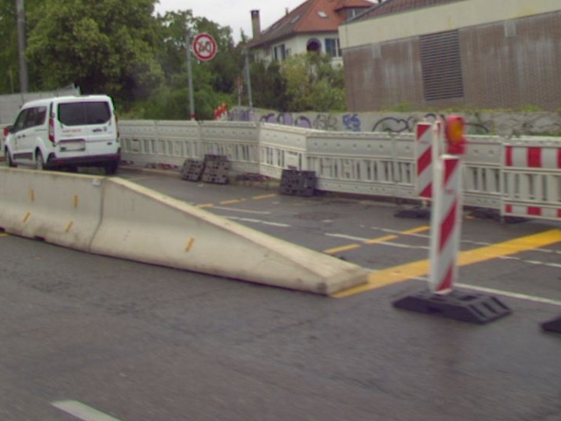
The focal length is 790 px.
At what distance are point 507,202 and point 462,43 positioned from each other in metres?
14.6

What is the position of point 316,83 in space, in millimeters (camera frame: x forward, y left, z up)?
(59741, -2777, 9468)

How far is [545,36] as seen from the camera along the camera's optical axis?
21951 millimetres

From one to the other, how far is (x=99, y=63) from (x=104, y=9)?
7.62 feet

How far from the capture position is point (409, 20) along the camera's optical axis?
25.0 metres

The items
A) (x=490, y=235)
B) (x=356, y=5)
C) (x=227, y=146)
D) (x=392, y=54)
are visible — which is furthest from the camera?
(x=356, y=5)

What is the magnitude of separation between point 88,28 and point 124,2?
92.6 inches

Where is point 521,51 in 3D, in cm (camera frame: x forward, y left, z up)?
(2256, -705, 453)

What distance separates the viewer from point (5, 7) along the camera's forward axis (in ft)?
147

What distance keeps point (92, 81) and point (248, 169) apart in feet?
72.8

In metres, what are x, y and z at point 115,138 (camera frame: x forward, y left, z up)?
(18.32, 3.80, 1.63)

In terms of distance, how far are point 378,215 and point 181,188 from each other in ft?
18.3

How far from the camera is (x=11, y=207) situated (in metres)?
10.8

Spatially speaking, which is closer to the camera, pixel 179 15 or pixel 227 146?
pixel 227 146

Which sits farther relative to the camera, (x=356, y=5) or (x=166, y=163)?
(x=356, y=5)

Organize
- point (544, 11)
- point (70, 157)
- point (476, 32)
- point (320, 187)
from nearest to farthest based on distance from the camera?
point (320, 187) < point (70, 157) < point (544, 11) < point (476, 32)

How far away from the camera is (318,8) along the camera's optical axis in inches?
2632

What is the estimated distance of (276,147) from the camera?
47.8ft

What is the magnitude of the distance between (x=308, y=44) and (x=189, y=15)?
13.3m

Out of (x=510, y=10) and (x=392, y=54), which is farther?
(x=392, y=54)

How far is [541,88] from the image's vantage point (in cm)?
2233

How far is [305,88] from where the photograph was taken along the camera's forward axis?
52353mm

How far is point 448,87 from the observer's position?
80.3ft
